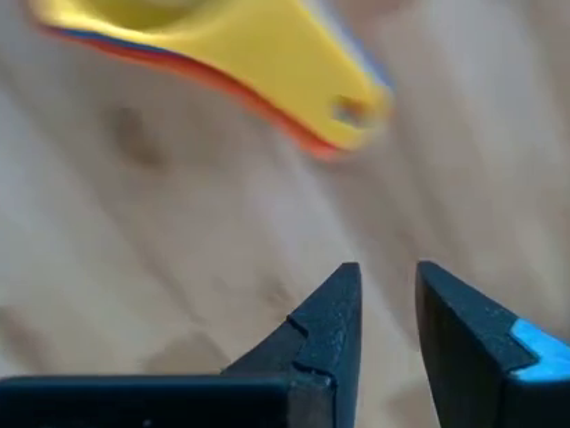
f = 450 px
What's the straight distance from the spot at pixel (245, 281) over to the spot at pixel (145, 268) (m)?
roughly 0.050 meters

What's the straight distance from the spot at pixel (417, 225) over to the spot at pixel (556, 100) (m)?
roughly 0.102 meters

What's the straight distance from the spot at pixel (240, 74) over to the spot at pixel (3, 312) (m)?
roughly 0.179 meters

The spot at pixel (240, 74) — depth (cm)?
roughly 15.5 centimeters

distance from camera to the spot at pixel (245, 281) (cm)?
roughly 24.5 centimeters

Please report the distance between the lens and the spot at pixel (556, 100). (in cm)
roughly 22.3 centimeters

